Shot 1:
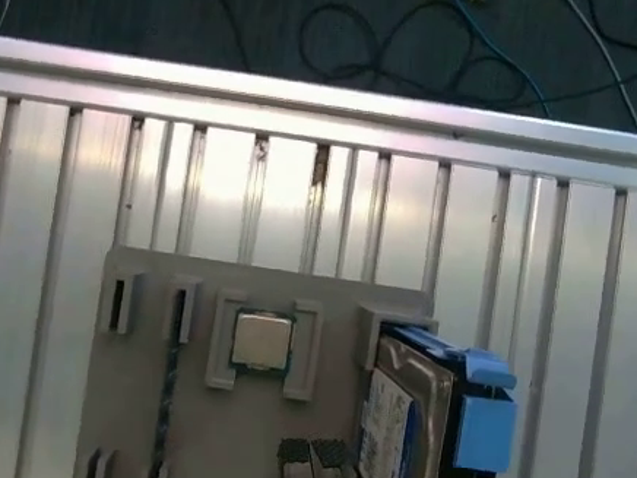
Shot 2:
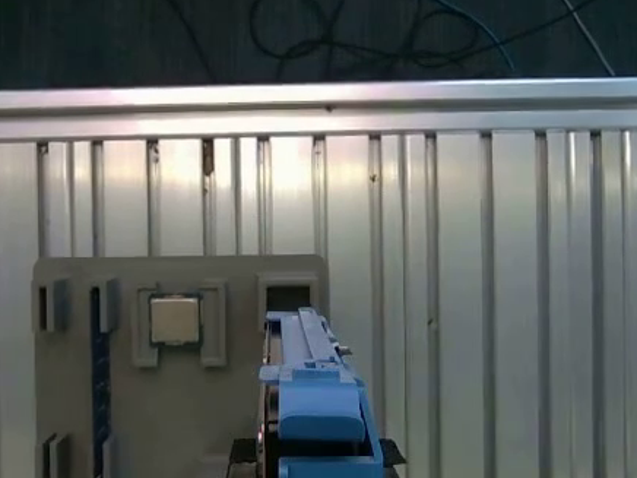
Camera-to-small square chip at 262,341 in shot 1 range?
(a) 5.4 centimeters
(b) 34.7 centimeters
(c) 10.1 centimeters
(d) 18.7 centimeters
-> (b)
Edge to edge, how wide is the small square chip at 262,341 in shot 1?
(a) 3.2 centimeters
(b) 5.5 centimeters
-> (a)
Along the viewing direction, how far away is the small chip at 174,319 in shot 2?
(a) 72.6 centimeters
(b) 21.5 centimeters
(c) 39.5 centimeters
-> (c)
